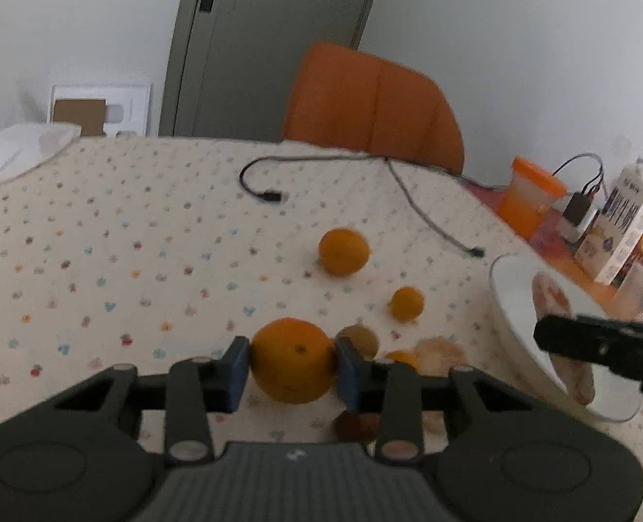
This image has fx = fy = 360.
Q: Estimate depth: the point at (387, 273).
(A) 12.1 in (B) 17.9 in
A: (A) 12.1 in
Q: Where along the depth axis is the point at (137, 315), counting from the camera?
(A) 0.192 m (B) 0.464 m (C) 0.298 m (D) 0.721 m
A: (A) 0.192 m
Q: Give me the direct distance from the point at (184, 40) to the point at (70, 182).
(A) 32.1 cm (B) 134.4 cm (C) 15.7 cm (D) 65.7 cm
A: (B) 134.4 cm
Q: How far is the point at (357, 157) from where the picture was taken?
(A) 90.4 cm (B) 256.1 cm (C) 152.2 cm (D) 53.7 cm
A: (D) 53.7 cm
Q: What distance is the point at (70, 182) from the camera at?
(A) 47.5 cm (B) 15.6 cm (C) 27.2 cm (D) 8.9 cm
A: (C) 27.2 cm
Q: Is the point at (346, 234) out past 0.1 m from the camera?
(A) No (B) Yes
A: (B) Yes
